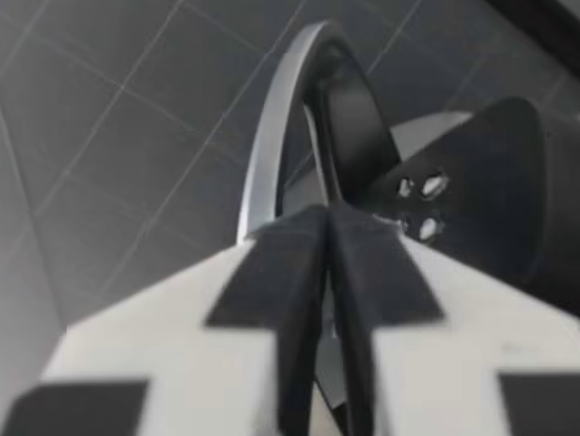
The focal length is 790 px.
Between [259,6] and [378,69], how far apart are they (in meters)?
0.067

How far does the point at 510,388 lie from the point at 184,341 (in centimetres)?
2.7

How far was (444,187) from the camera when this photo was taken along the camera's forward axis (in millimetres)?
178

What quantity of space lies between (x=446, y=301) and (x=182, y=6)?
310 mm

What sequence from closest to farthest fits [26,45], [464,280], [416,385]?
1. [416,385]
2. [464,280]
3. [26,45]

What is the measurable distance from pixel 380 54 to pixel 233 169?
0.303 ft

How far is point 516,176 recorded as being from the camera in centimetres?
15.9

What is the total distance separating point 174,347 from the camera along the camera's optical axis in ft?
0.221

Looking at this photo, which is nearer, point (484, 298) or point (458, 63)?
point (484, 298)

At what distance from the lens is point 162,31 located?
0.362 m

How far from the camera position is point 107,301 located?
40.4cm

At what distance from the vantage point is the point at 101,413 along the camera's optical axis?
58mm

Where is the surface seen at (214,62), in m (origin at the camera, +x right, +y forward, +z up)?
(-0.036, 0.371, 0.073)

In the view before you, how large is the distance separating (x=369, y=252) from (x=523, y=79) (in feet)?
1.109

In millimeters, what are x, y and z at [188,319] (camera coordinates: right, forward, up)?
(-9, 73, -9)

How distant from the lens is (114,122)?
1.224 feet

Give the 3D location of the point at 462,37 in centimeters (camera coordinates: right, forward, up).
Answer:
(8.6, 39.0, 9.1)

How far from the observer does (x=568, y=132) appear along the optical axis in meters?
0.161

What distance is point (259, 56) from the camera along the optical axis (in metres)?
0.374

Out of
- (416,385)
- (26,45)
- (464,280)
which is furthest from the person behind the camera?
(26,45)

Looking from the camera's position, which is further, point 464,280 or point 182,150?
point 182,150
